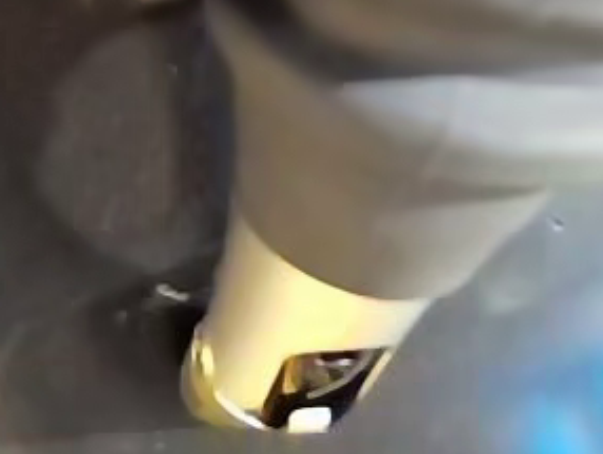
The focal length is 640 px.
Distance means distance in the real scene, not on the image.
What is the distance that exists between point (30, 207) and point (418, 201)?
0.309 feet

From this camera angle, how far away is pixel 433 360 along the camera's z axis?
6.70 inches

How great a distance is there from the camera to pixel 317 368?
0.356ft

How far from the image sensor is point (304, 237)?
80 mm

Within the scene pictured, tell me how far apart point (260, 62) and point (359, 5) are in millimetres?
12

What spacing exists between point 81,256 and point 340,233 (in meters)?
0.080

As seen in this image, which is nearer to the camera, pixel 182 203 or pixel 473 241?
pixel 473 241

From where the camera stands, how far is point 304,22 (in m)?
0.063

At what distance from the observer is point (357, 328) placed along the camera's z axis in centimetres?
9.6

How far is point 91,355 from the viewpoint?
0.459ft

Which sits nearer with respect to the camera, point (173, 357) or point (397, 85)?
point (397, 85)

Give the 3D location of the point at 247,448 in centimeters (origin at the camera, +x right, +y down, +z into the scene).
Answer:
(-1.3, 5.3, 15.3)

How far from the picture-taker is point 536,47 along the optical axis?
0.064m

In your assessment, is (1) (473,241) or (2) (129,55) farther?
(2) (129,55)

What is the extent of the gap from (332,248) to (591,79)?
3.3cm

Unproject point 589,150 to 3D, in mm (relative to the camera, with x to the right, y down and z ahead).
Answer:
(30, -8, 70)

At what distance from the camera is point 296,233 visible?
0.264 feet

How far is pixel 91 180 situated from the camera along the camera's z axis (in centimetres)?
13.6

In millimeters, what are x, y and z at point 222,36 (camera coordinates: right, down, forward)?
(-9, -21, 68)

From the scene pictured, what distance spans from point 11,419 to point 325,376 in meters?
0.075

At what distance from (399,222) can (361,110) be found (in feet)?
0.052
